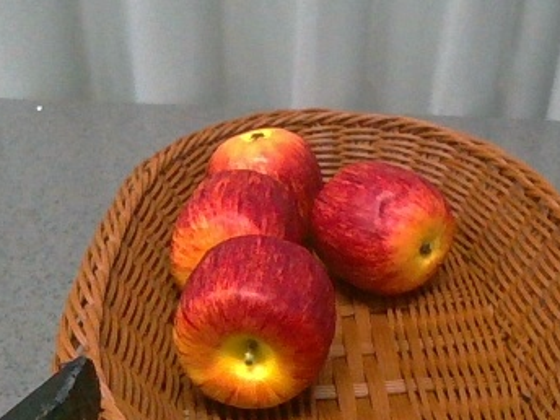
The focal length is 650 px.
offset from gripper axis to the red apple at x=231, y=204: Left 4.2 cm, then down 7.4 cm
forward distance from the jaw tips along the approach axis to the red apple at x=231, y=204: 19.7 cm
